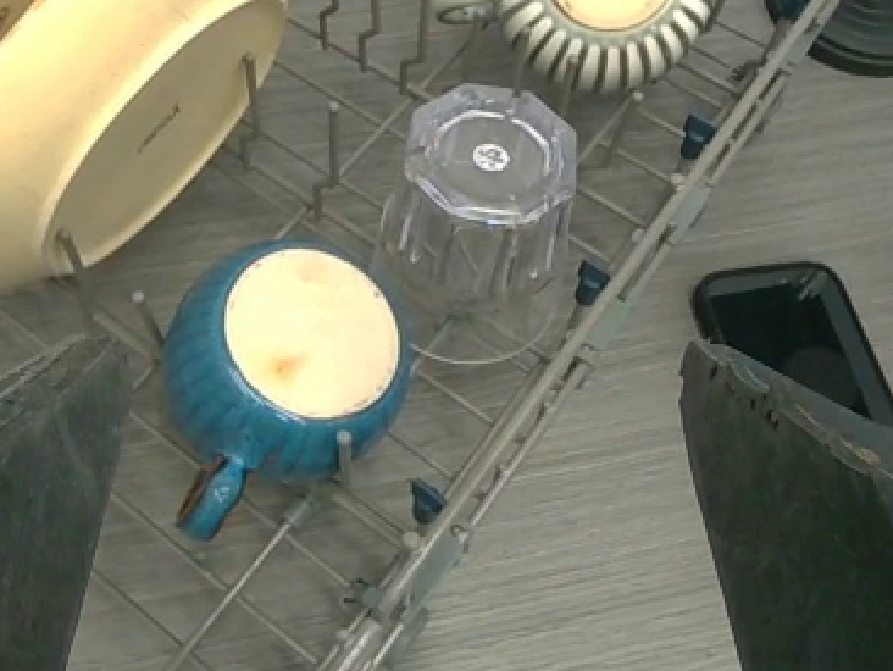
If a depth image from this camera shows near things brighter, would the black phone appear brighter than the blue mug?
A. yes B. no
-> B
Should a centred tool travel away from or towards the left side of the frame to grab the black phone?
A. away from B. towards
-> A
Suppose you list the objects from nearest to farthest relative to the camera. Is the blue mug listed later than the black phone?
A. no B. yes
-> A
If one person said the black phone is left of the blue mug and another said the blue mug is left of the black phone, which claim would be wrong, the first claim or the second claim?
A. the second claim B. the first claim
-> B
